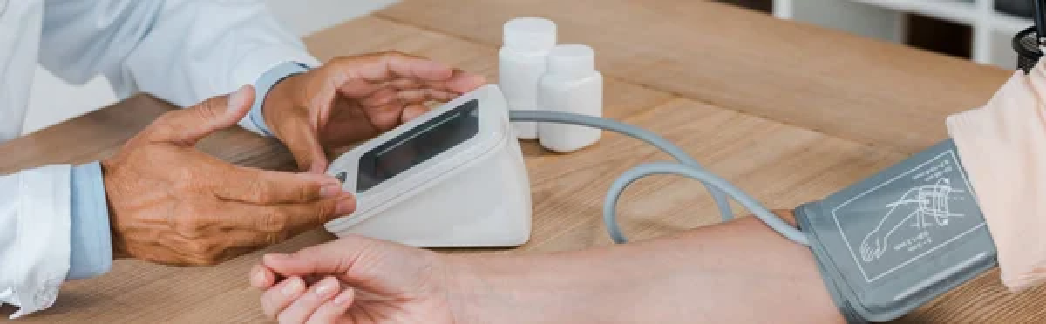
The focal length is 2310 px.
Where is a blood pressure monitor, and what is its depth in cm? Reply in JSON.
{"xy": [441, 180], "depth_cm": 149.5}
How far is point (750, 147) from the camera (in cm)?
165.7
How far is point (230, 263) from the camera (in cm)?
152.2
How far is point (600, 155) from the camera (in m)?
1.659
